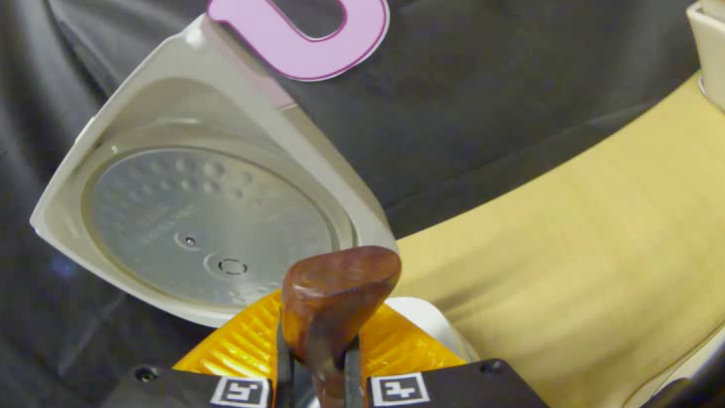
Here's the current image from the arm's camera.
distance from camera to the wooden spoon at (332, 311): 9 centimeters
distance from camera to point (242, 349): 9 centimeters
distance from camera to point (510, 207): 46 centimeters
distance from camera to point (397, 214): 64 centimeters
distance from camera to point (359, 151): 55 centimeters
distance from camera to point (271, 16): 42 centimeters
